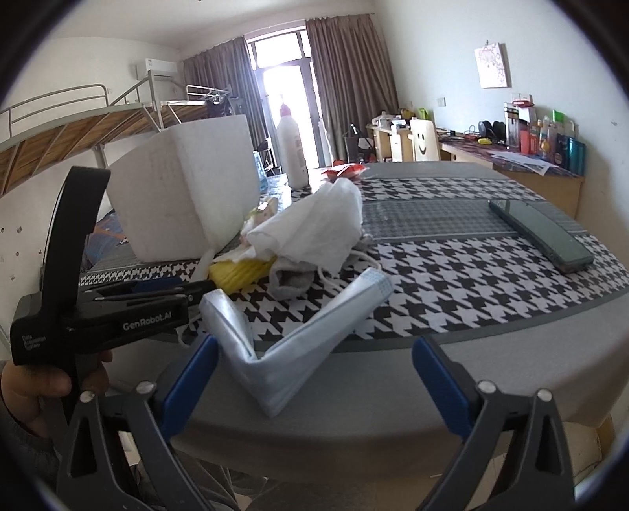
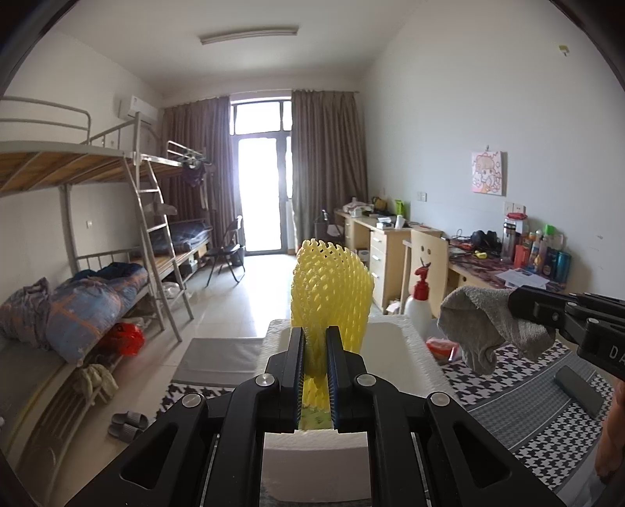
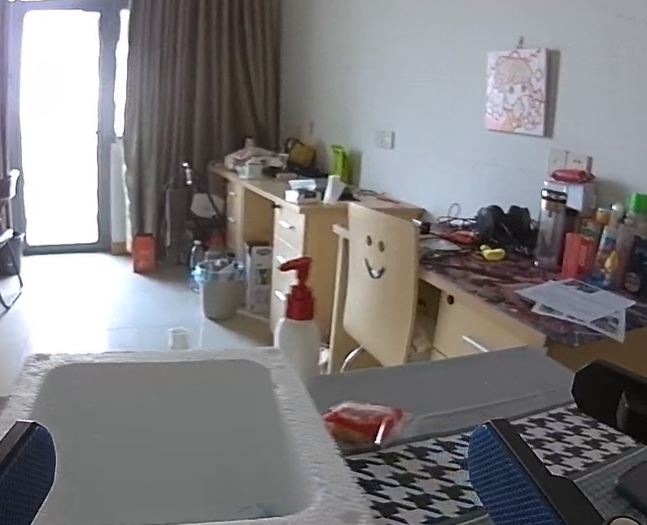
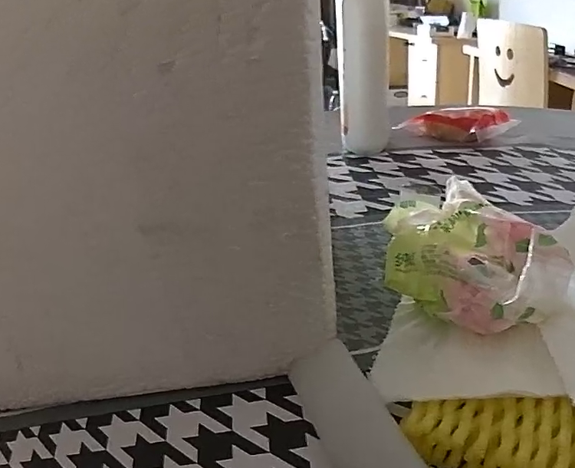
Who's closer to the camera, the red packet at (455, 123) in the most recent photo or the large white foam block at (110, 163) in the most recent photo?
The large white foam block.
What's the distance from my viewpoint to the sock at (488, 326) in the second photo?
Approx. 144 mm.
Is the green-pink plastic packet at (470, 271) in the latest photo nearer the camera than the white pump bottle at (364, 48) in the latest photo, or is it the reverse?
The green-pink plastic packet.
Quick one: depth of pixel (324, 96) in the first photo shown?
Approx. 2979 mm.
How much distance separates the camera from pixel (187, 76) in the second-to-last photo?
Approx. 3483 mm.
